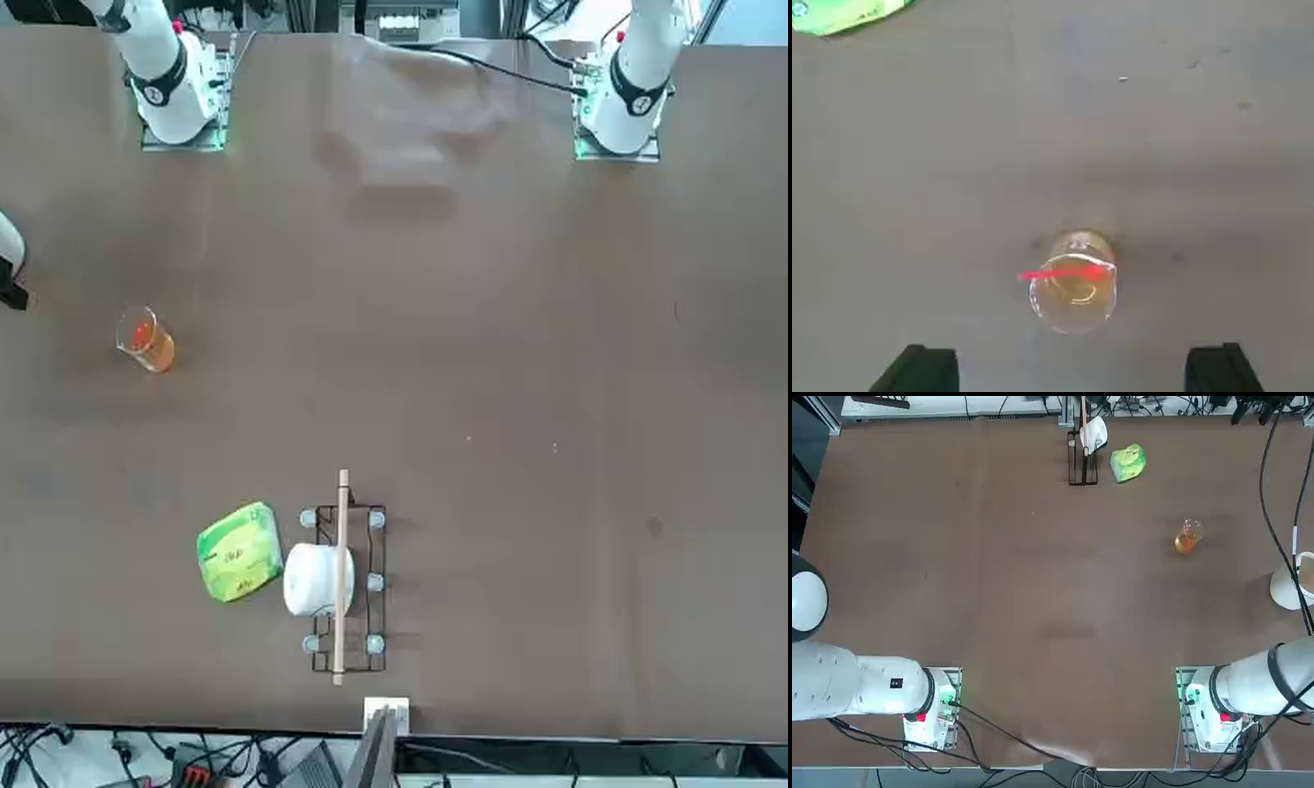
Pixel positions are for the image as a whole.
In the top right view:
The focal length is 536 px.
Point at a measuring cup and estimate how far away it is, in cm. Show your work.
Pixel: (1074, 286)
Edges: (1049, 254), (1108, 317)
Apparent size = √((1108 − 1049)² + (317 − 254)²) = 86 px
True size ≈ 8.0 cm
Distance = focal length × true size ÷ apparent size = 536 × 8.0 ÷ 86 = 49.9 cm
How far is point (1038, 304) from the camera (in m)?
0.48
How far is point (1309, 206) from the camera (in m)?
0.55
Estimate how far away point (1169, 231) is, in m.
0.56
